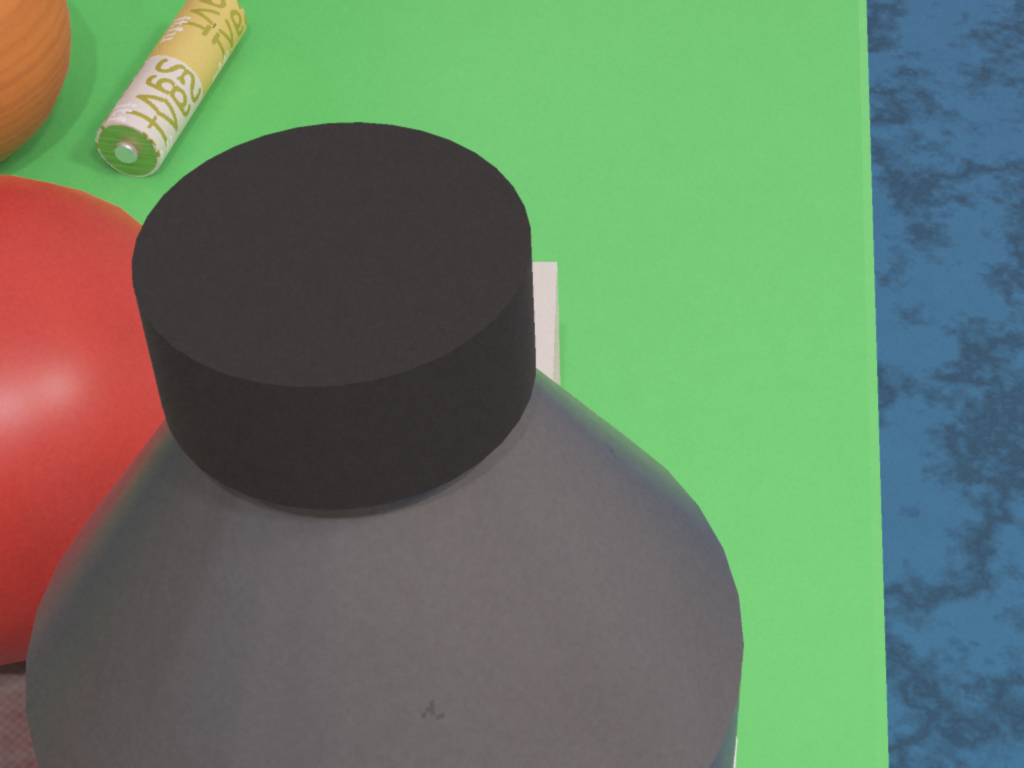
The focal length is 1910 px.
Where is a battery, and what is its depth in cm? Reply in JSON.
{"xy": [170, 86], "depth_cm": 39.7}
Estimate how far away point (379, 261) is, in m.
0.142
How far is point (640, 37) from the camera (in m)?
0.426
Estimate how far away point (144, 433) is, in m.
0.273
